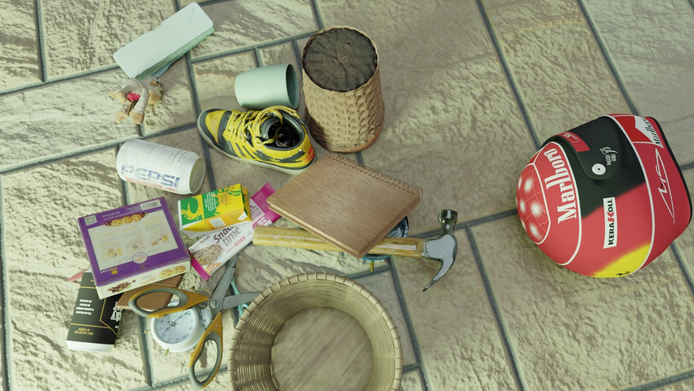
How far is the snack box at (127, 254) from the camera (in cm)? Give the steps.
Endpoints: (89, 260), (181, 235)
True span ~ 15.8 cm
Apparent span = sqrt((181 - 89)**2 + (260 - 235)**2) = 95 px
Focal length ~ 500 px
Depth = focal length * true span / apparent span = 500 * 15.8 / 95 = 83.2 cm
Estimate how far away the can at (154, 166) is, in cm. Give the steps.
Endpoints: (117, 155), (204, 177)
True span ~ 16.1 cm
Apparent span = sqrt((204 - 117)**2 + (177 - 155)**2) = 90 px
Depth = focal length * true span / apparent span = 500 * 16.1 / 90 = 89.4 cm
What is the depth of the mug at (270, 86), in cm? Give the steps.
Endpoints: (234, 86), (298, 86)
True span ~ 12.2 cm
Apparent span = 298 - 234 = 64 px
Depth = focal length * true span / apparent span = 500 * 12.2 / 64 = 95.3 cm
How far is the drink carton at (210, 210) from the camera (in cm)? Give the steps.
Endpoints: (179, 221), (249, 201)
True span ~ 12.8 cm
Apparent span = sqrt((249 - 179)**2 + (221 - 201)**2) = 73 px
Depth = focal length * true span / apparent span = 500 * 12.8 / 73 = 87.7 cm
